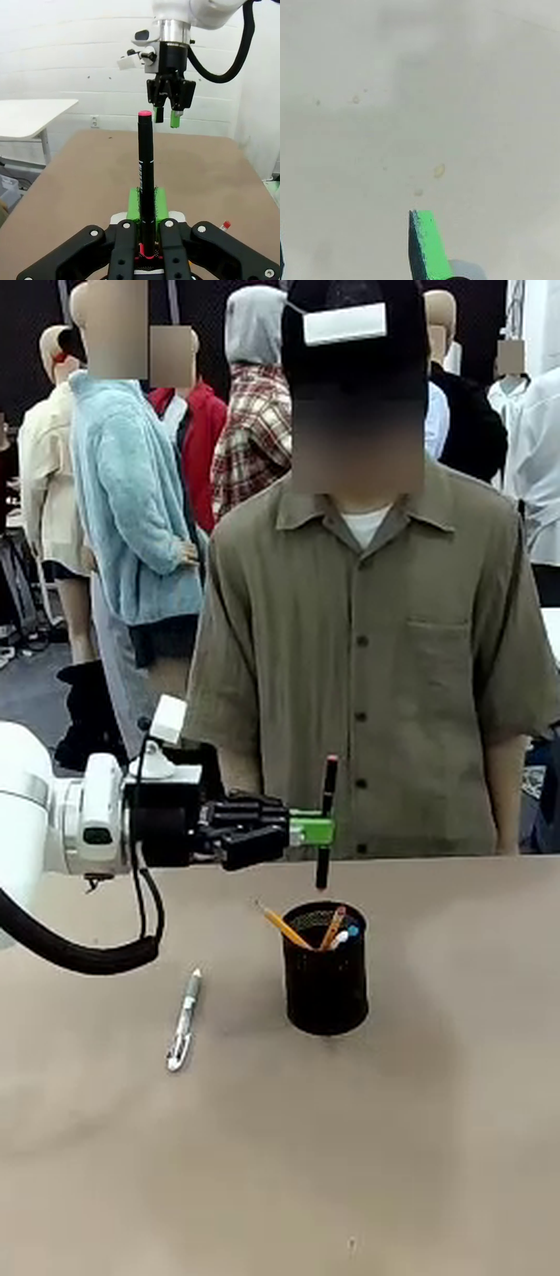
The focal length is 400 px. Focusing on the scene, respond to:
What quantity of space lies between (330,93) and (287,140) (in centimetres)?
4.9

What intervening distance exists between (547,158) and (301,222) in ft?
0.654

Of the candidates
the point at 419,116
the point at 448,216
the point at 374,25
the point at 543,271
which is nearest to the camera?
the point at 374,25

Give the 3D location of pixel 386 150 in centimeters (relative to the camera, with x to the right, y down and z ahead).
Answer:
(-2.4, 0.8, 29.0)

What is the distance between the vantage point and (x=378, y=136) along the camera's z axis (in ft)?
0.936

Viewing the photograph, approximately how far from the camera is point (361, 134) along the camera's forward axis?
284 millimetres

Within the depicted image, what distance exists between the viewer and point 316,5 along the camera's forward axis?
252mm

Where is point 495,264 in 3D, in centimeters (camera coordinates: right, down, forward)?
(6.7, 10.4, 32.9)

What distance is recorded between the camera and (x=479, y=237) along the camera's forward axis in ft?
1.045

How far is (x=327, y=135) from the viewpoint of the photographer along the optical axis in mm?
283

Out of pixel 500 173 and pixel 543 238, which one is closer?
pixel 500 173

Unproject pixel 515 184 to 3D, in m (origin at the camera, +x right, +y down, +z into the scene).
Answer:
(0.074, 0.033, 0.304)

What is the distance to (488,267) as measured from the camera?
33.0 cm

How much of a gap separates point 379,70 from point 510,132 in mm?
104

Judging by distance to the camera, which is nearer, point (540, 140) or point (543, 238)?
point (540, 140)

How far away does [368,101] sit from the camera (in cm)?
27.6

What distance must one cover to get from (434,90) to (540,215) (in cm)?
13.5

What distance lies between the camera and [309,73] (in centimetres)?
26.7

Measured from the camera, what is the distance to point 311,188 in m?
0.296

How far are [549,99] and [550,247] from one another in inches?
5.02

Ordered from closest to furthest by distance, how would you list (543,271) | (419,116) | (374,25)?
(374,25)
(419,116)
(543,271)

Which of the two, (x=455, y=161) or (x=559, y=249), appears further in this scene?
(x=559, y=249)
